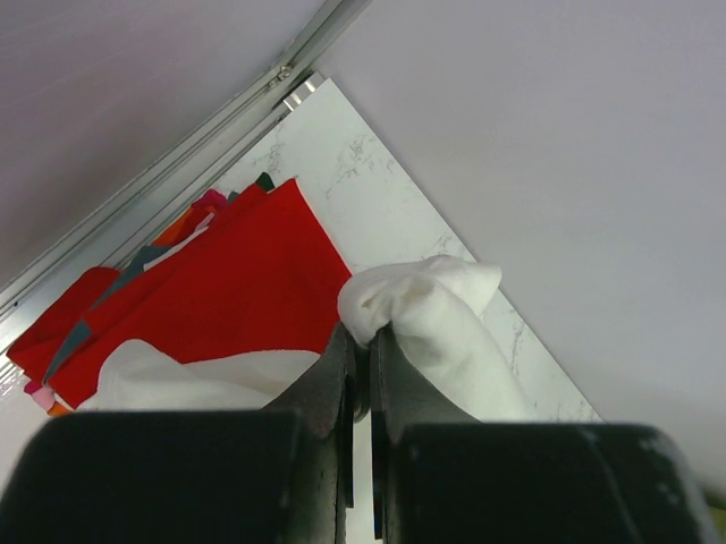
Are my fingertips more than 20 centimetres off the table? Yes
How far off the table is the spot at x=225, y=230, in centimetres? It's 17.6 centimetres up.
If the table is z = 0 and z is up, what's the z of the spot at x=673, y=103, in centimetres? It's 31.3 centimetres up.
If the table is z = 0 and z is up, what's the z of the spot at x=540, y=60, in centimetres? It's 23.4 centimetres up.
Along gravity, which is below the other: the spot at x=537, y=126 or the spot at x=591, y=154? The spot at x=537, y=126 is lower.
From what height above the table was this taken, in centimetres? The camera is at 49.1 centimetres.
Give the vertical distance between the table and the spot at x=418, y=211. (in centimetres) Its height is 0.0 centimetres.
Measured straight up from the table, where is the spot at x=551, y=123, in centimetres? It's 21.1 centimetres up.
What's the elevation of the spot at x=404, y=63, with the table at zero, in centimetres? It's 10.1 centimetres up.
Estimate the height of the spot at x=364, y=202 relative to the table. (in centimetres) Its height is 0.0 centimetres.
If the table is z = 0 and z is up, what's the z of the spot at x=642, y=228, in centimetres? It's 23.8 centimetres up.
